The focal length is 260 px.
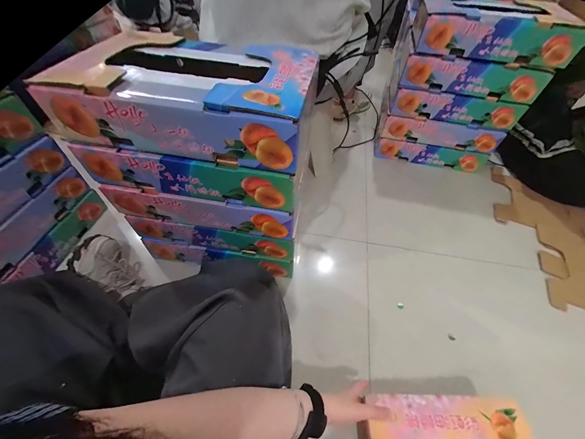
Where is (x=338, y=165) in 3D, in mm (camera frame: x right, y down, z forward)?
(185, -215, 1025)

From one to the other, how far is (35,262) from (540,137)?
1.579m

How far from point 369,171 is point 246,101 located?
733 mm

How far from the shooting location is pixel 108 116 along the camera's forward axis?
393 millimetres

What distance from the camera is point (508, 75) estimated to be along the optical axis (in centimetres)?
74.4

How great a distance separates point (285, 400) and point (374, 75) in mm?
1866

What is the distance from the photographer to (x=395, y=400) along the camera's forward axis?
45.5 cm

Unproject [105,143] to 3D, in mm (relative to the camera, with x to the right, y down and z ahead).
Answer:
(-319, -130, 437)

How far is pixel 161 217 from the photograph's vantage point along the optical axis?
574 millimetres

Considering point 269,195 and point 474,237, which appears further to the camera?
point 474,237

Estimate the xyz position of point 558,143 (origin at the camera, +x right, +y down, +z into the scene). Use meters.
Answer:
(0.866, -0.247, 0.836)

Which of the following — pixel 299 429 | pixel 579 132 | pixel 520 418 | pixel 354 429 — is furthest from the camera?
pixel 579 132

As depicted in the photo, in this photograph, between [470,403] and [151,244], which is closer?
[470,403]

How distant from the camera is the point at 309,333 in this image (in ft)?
2.029

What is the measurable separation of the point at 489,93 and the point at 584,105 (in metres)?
0.284

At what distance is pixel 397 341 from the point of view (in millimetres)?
623

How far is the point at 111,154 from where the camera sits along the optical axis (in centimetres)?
44.7

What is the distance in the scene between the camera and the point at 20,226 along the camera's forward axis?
590 millimetres

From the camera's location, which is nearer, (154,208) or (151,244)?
(154,208)

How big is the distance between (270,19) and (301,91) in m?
0.430

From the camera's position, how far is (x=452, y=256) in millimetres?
775

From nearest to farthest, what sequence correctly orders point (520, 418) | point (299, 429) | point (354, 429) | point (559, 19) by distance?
point (299, 429) → point (520, 418) → point (354, 429) → point (559, 19)

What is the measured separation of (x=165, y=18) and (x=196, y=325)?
1994 millimetres
